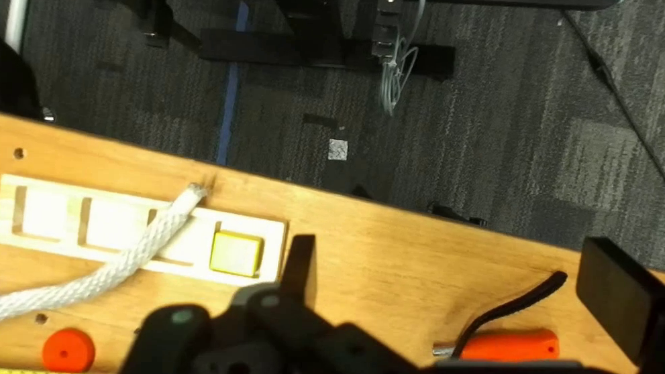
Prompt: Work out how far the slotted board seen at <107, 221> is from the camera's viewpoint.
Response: 15.3 in

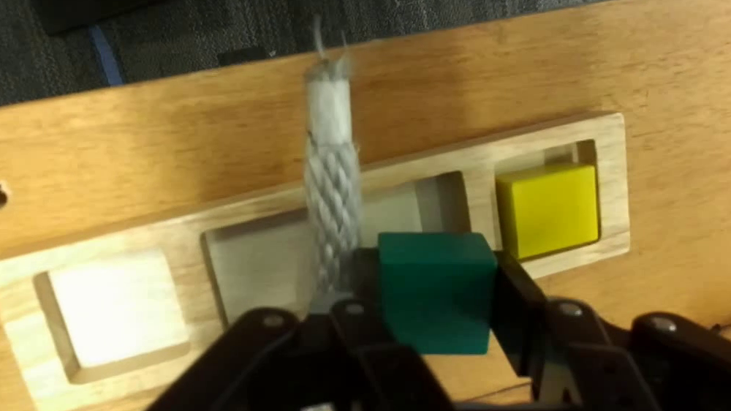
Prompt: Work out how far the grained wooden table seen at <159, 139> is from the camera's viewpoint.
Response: 6.6 in

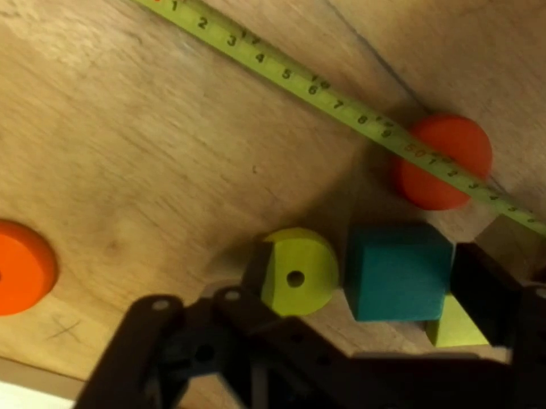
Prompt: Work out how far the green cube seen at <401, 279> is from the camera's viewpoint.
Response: 5.9 in

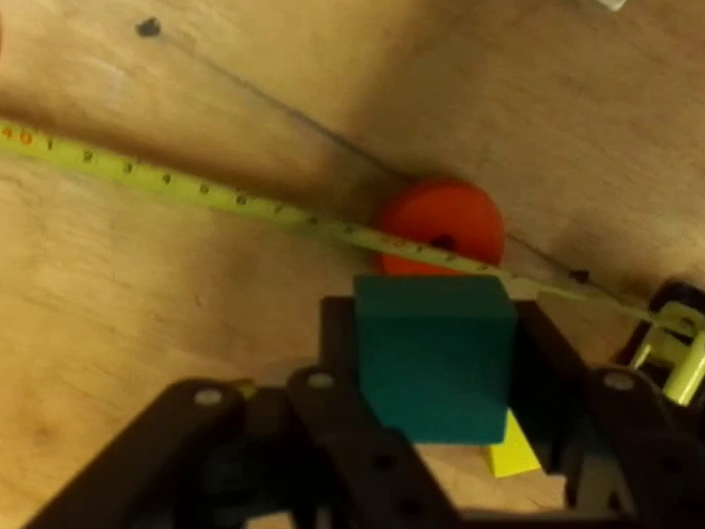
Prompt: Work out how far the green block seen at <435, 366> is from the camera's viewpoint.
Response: 6.2 in

